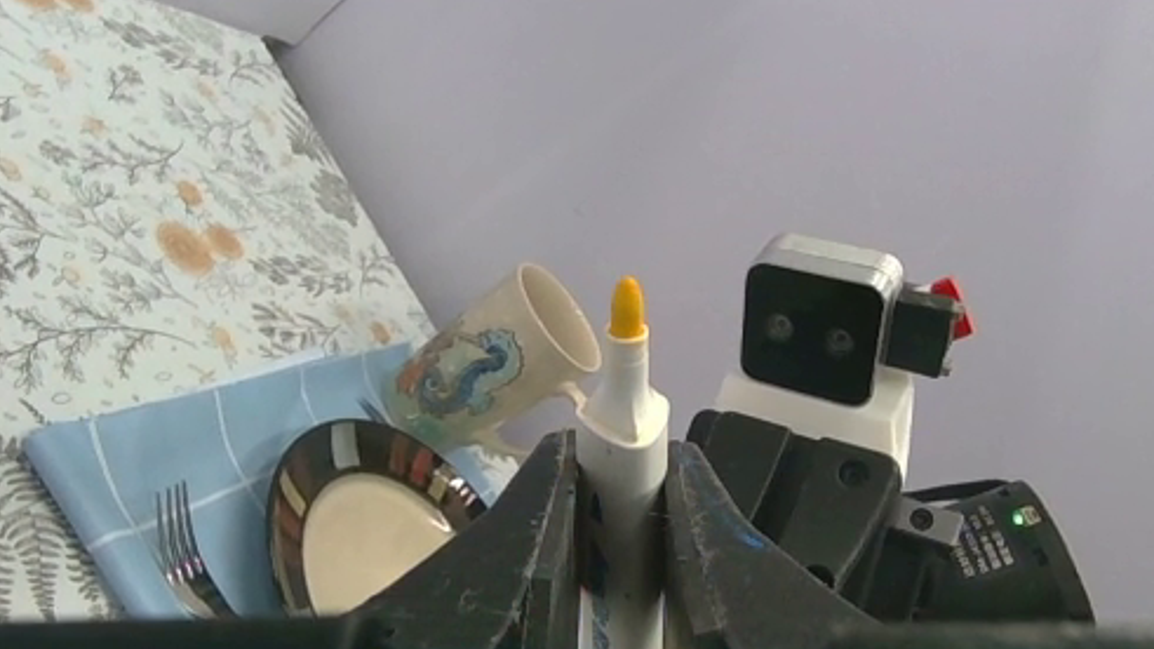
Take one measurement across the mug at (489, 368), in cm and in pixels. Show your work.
Real size ≈ 8.1 cm
Edge pixels: (451, 322), (524, 411)
Apparent size = √((524 − 451)² + (411 − 322)²) = 115 px
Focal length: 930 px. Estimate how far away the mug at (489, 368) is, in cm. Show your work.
Depth = focal length × real size ÷ apparent size = 930 × 8.1 ÷ 115 = 65.5 cm
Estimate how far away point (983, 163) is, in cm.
71.9
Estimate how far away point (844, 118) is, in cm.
74.6
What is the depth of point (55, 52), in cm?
57.3
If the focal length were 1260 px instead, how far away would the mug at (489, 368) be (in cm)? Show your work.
Depth = focal length × real size ÷ apparent size = 1260 × 8.1 ÷ 115 = 88.7 cm
